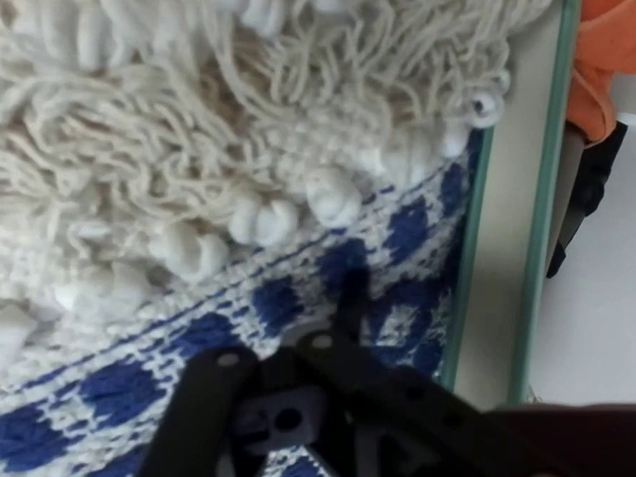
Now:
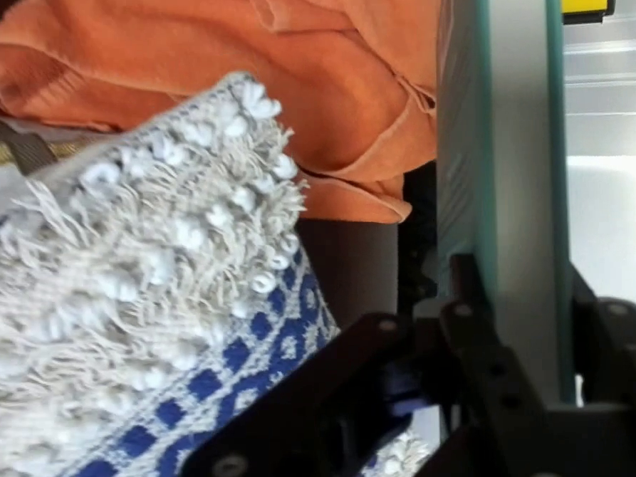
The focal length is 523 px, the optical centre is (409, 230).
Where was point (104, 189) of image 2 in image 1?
out of view
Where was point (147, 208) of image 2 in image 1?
out of view
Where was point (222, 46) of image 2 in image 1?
out of view
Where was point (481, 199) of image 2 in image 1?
moved
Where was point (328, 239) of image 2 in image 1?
hidden
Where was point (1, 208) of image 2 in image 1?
out of view
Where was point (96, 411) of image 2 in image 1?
[143, 264]
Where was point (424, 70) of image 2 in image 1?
out of view
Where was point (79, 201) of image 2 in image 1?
out of view
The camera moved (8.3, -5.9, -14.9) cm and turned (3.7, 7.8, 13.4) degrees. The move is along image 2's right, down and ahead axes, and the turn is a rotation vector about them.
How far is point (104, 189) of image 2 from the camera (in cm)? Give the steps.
Match in image 1: out of view, so can't triangulate
Estimated depth: about 25.5 cm
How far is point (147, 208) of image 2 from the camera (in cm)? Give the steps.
Match in image 1: out of view, so can't triangulate
Estimated depth: about 26.3 cm
